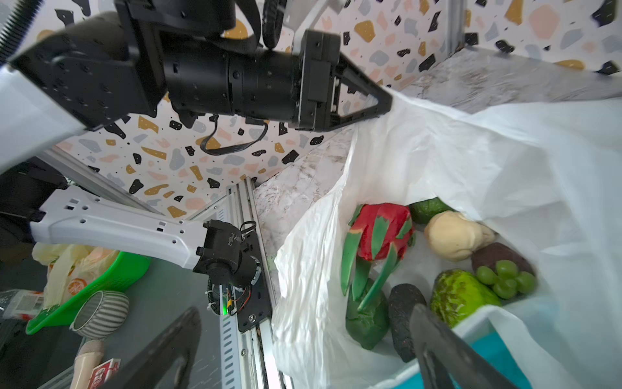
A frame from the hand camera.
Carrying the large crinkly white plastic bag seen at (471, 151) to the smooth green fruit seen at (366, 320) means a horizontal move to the left in the frame.
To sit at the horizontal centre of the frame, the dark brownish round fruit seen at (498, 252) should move left.
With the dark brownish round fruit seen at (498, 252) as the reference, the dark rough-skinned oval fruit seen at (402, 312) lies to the left in the picture.
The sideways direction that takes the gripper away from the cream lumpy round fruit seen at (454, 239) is left.
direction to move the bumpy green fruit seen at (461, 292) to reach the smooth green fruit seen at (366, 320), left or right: left
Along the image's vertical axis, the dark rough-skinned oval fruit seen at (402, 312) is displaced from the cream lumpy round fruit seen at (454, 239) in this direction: down.
